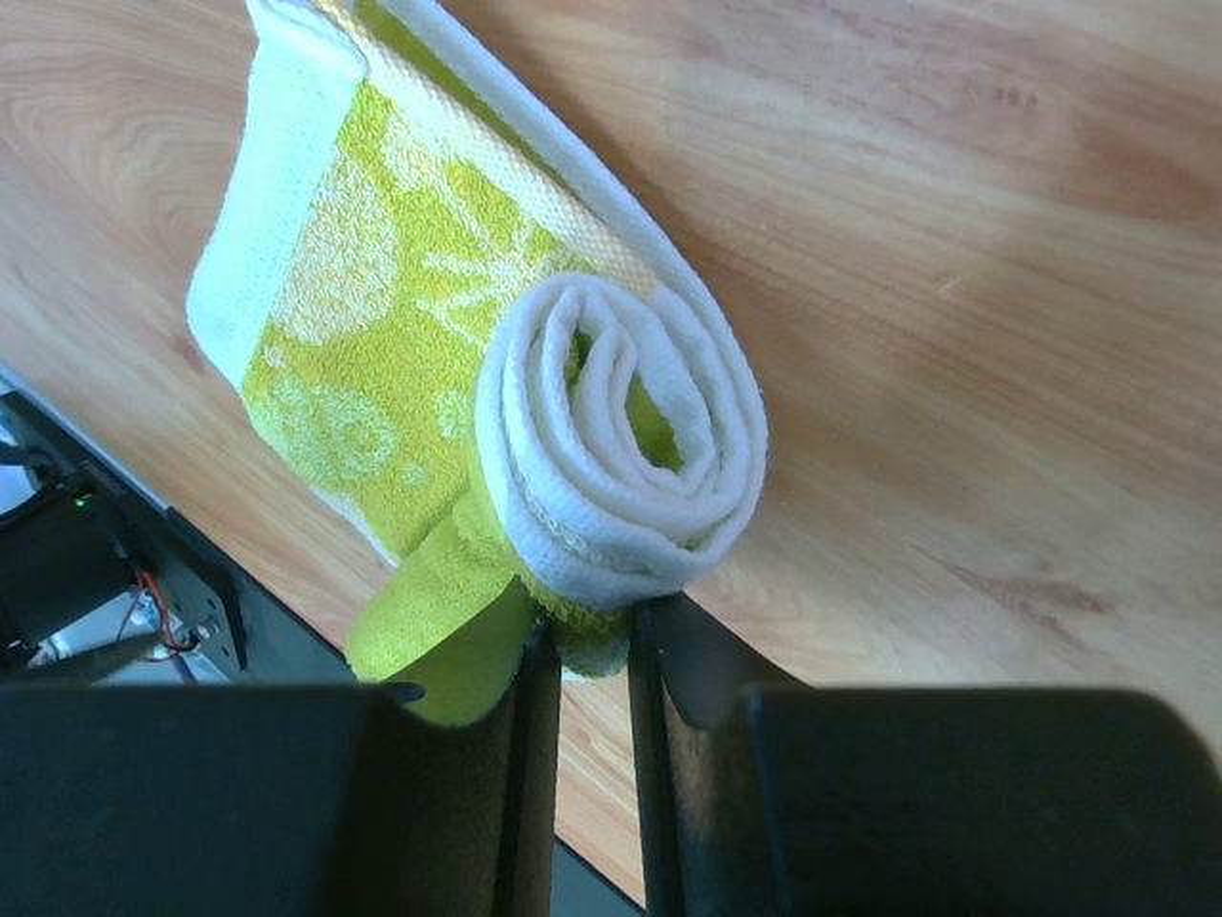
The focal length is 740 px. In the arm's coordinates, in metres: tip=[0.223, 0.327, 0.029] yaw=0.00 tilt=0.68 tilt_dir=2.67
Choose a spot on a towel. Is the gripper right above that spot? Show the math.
Towel: at (447, 316)
Spot straight below the gripper: (641, 515)
Offset right in the picture: about -0.033 m
Offset up in the picture: about 0.045 m
Picture right, in the arm's axes = (cos(yaw), sin(yaw)) = (cos(0.00), sin(0.00)) = (1.000, 0.000)
Picture up, in the arm's axes = (-sin(yaw), cos(yaw)) = (0.000, 1.000)
Move = offset right * picture right + offset up * picture up = -0.033 * (1.000, 0.000) + 0.045 * (0.000, 1.000) = (-0.033, 0.045) m
Goal = tip + move = (0.223, 0.327) + (-0.033, 0.045) = (0.190, 0.372) m
Length of the move = sqrt((-0.033)^2 + 0.045^2) = 0.056 m
Lined up (within 0.02 m)? 0.056 >= 0.02, so no
